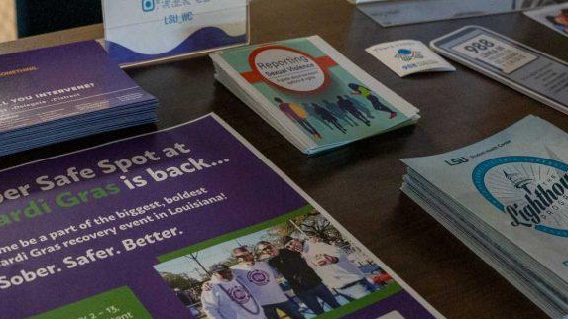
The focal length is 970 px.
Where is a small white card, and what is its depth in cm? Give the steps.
Position in the image: (408, 57)
Opposite edges: (366, 49), (455, 67)
Span in the image = √((455 - 366)² + (67 - 49)²) = 91 px
Real span ≈ 7.4 cm
Distance = focal length · real span / span in the image = 970 · 7.4 / 91 = 78.9 cm
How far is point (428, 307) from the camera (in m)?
0.550
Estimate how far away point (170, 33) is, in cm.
75.8
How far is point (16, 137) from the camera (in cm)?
64.0
